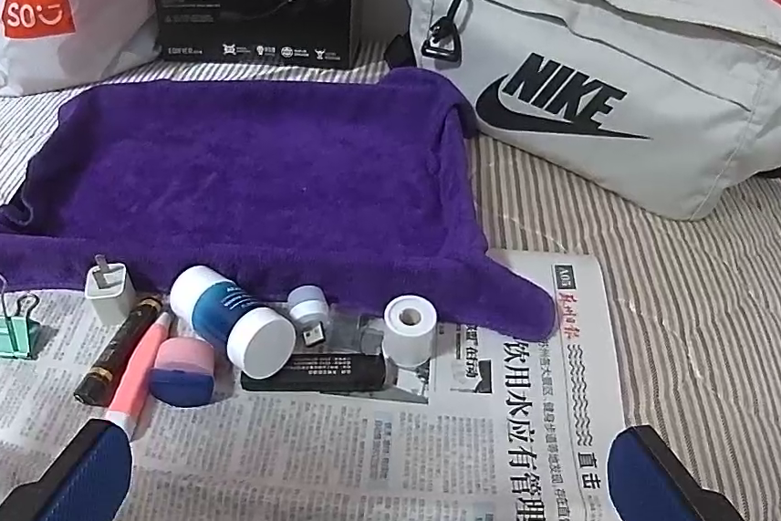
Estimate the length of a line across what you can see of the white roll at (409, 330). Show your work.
True size ≈ 4.2 cm
Endpoints: (405, 368), (413, 294)
Apparent size = √((413 − 405)² + (368 − 294)²) = 74 px
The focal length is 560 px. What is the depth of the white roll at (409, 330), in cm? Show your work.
Distance = focal length × true size ÷ apparent size = 560 × 4.2 ÷ 74 = 31.8 cm
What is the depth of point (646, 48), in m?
0.363
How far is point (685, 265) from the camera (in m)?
0.387
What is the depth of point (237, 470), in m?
0.269
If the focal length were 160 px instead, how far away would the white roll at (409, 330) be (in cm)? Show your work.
Distance = focal length × true size ÷ apparent size = 160 × 4.2 ÷ 74 = 9.1 cm
